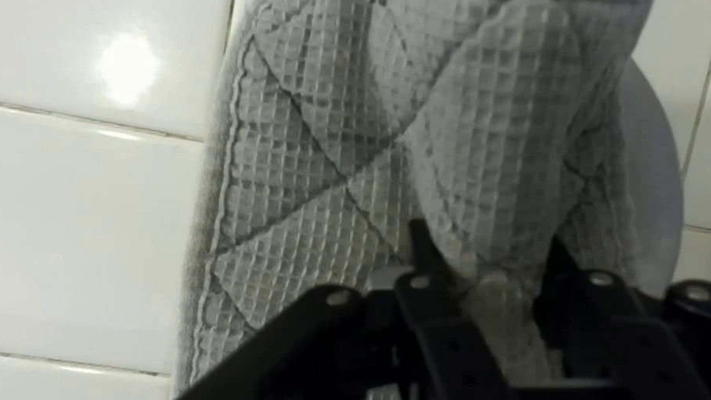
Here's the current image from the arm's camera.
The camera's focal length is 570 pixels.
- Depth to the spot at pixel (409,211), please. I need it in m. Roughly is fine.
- roughly 0.17 m
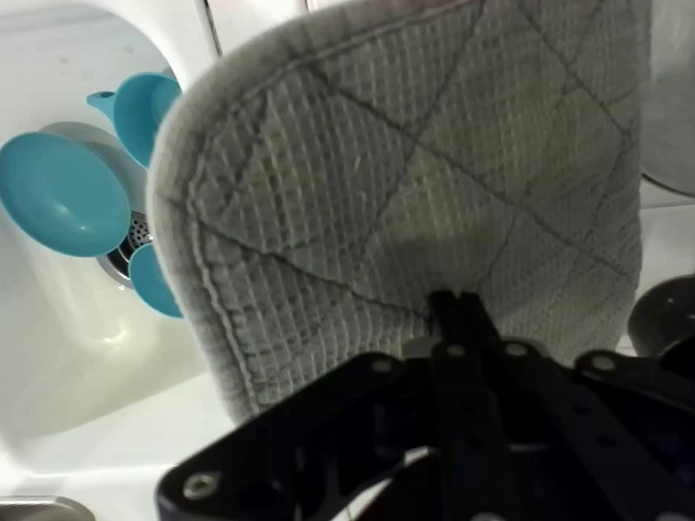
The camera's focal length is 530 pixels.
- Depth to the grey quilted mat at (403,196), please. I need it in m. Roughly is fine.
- roughly 0.15 m
